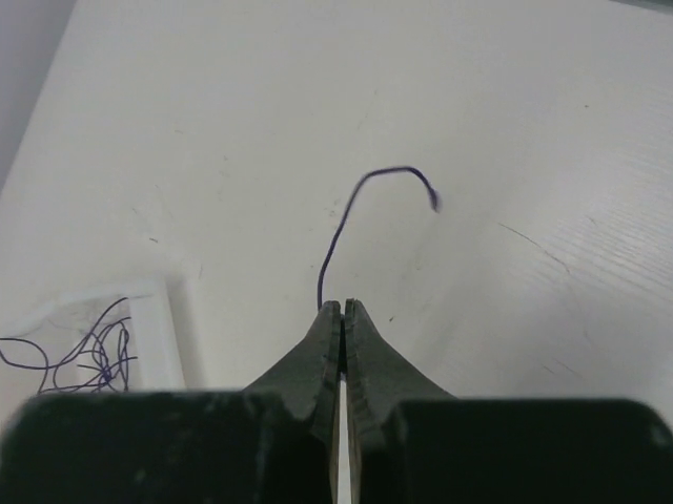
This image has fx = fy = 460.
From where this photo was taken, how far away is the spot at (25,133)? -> 0.552 meters
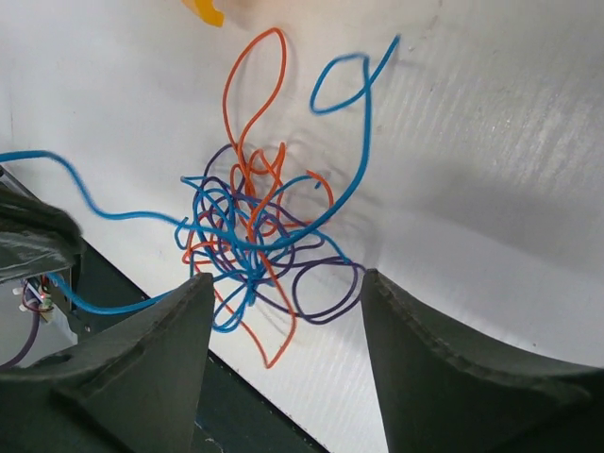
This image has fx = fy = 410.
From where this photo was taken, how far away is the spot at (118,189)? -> 0.308 meters
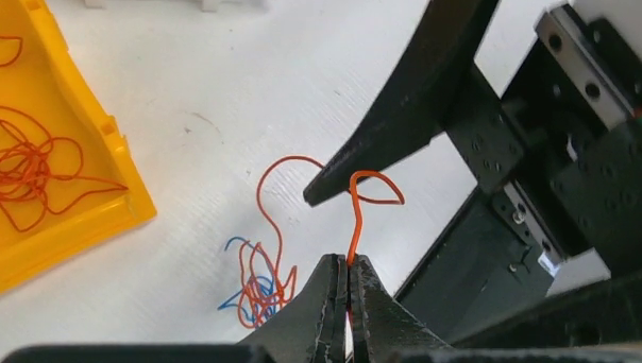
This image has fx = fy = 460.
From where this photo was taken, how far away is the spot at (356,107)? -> 0.446 meters
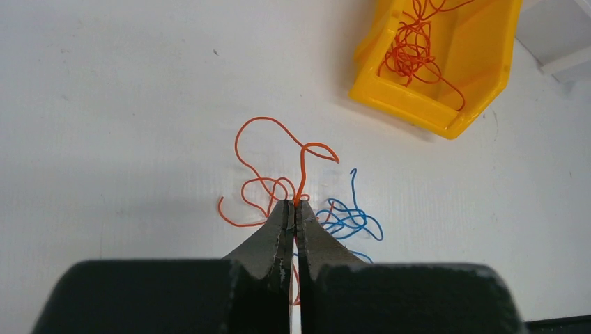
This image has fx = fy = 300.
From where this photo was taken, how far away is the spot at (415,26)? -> 0.323 meters
